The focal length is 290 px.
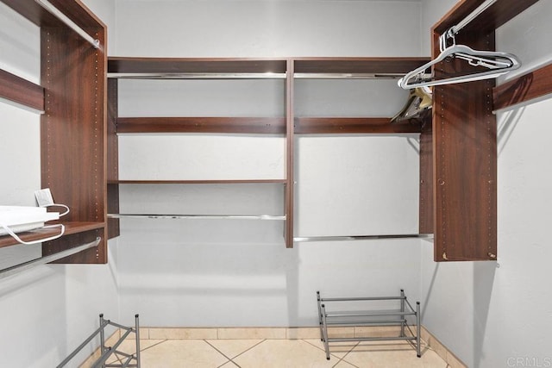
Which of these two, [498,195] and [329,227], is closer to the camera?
[498,195]

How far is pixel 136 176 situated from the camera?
6.61 ft

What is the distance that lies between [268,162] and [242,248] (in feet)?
2.10

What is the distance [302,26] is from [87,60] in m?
1.37

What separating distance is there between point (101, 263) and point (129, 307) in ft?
2.63

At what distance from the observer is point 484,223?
1.39 m

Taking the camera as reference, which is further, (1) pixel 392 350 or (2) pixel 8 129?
(1) pixel 392 350

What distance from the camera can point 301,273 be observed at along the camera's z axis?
6.75 feet

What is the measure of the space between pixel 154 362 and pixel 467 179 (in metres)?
2.05

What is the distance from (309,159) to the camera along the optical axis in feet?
6.70

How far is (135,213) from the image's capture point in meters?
2.02

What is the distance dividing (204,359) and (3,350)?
3.30 feet

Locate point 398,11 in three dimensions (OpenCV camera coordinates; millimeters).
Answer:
(860, -1215, 2033)

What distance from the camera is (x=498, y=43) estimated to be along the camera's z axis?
4.54 ft

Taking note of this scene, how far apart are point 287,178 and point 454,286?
3.87 ft

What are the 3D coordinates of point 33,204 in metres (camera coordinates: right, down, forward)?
(-1.14, 0.10, 1.36)

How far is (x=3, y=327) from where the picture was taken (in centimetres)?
120

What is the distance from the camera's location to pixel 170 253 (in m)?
2.04

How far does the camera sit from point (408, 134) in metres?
2.04

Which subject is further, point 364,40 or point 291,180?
point 364,40

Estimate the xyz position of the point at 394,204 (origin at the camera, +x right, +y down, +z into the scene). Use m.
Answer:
(0.85, 0.15, 2.06)
